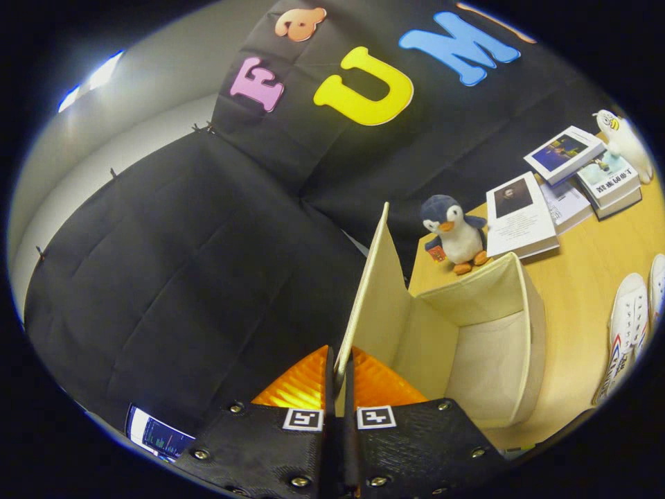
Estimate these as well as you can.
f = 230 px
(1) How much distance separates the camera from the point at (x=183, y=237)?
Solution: The point at (x=183, y=237) sits about 74.9 cm away.
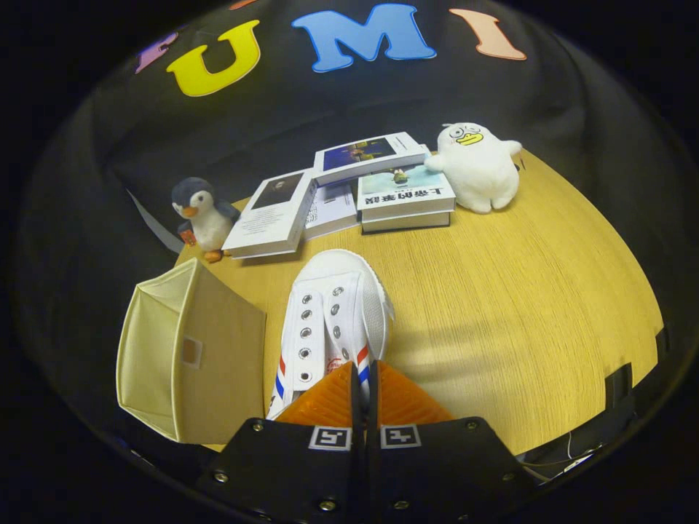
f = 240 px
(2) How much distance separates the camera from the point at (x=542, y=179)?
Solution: The point at (x=542, y=179) sits about 41.3 cm away.
